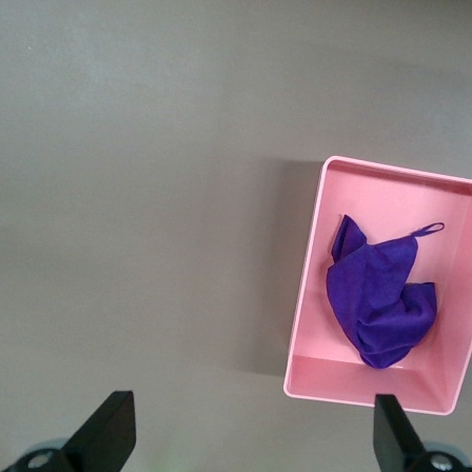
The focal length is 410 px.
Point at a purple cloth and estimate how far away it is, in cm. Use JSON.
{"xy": [385, 315], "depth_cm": 59.2}
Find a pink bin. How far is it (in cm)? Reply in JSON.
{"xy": [392, 200], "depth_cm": 58.4}
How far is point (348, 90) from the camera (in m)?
0.544
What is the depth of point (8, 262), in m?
0.591
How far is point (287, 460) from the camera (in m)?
0.694
